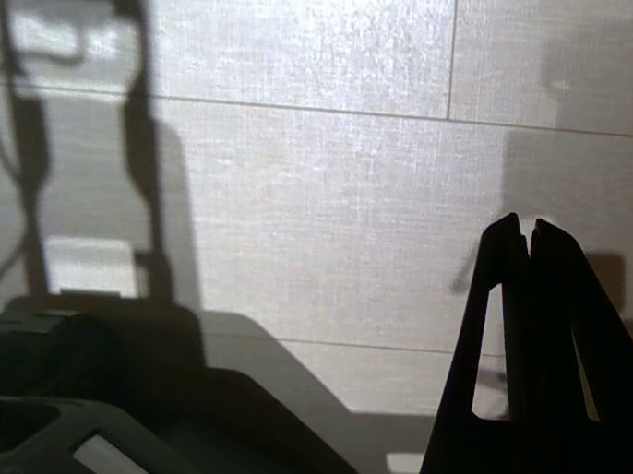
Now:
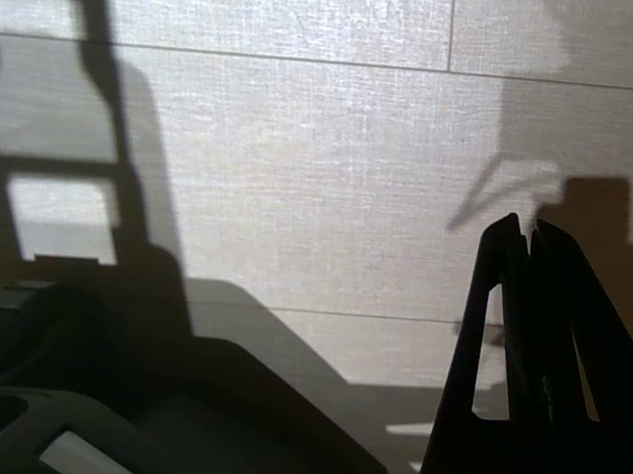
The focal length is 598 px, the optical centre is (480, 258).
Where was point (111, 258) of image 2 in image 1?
[132, 292]
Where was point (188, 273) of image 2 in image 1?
[204, 306]
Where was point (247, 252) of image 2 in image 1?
[260, 285]
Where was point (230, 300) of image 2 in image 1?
[242, 332]
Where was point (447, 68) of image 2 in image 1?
[446, 117]
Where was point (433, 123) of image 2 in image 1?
[433, 165]
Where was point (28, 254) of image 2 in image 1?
[54, 288]
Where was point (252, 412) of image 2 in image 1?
[258, 441]
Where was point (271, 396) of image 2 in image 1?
[277, 427]
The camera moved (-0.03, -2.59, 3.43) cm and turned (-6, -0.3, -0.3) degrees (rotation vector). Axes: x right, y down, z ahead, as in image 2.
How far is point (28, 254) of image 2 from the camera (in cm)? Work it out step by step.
Same point in image 1: (54, 288)
Lens distortion: small
Without the rotation = (54, 288) rotated by (6, 0.3, 0.3) degrees = (59, 223)
Parallax in x = 59 − 28 = 31 px
Pixels from centre = 59 − 480 = -421 px
Depth = (focal length × move right − pixels from centre × move ahead) ÷ parallax = (598 × (-0.03) − (-421) × 3.43) ÷ 31 = (-17.94 − (-1444.03)) ÷ 31 = 1426.09 ÷ 31 = 46.0 cm
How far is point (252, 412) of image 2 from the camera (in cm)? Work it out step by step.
Same point in image 1: (258, 441)
Lens distortion: small
Without the rotation = (258, 441) rotated by (6, 0.3, 0.3) degrees = (266, 373)
Parallax in y = 373 − 412 = -39 px
Pixels from centre = 373 − 258 = 115 px
Depth = (focal length × move down − pixels from centre × move ahead) ÷ parallax = (598 × (-2.59) − 115 × 3.43) ÷ (-39) = (-1548.82 − 394.45) ÷ (-39) = -1943.27 ÷ (-39) = 49.8 cm
